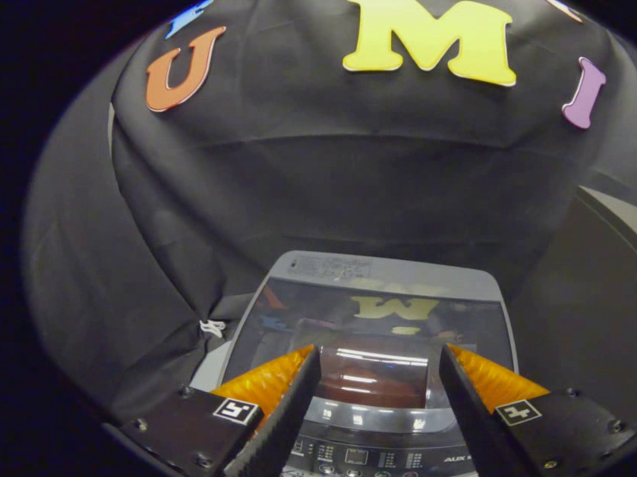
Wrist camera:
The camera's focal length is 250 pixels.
### Please determine whether the spot at pixel [463, 290] is closer to the camera than the spot at pixel [281, 149]. (yes/no)
Yes.

### Quick one: depth of the spot at pixel [400, 297]? (Unit: m)
0.303 metres.

### Estimate the distance that separates the spot at pixel [281, 149] and the spot at pixel [474, 266]. (Unit: m)
0.677 metres.

